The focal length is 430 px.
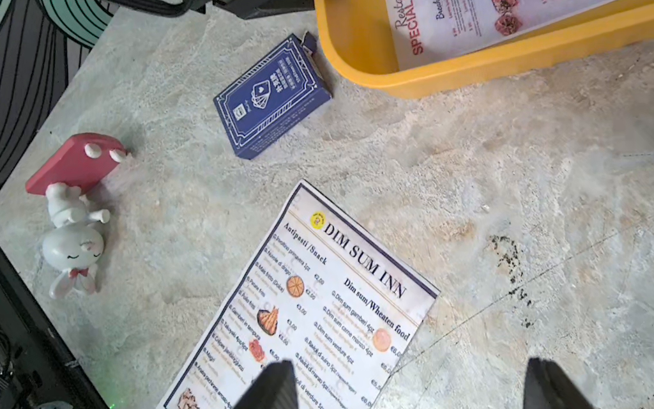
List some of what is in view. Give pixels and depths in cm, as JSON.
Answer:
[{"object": "white DIM SUM INN menu", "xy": [307, 326], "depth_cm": 33.9}, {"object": "rabbit figurine", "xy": [72, 246], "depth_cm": 42.2}]

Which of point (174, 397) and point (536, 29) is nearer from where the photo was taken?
point (536, 29)

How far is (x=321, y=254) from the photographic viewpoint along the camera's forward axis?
34.0 centimetres

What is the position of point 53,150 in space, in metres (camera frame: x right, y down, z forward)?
(-0.281, -0.059, 0.506)

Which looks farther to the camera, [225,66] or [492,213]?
[225,66]

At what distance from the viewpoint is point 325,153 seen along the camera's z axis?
351 millimetres

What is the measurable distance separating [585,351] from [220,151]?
0.319 metres

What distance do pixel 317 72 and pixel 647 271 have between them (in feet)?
0.892

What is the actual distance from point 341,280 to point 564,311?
0.503 ft

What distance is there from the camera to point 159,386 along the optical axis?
1.302ft

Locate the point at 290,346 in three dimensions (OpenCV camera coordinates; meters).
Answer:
(-0.023, 0.095, 0.345)

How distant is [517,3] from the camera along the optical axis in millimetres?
290

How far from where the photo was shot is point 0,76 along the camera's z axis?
531 mm

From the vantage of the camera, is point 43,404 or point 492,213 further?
point 43,404

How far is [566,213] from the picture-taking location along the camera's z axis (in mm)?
262

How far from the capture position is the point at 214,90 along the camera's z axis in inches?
16.31

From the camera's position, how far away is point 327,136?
352 mm

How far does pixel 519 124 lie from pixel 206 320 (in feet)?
0.934
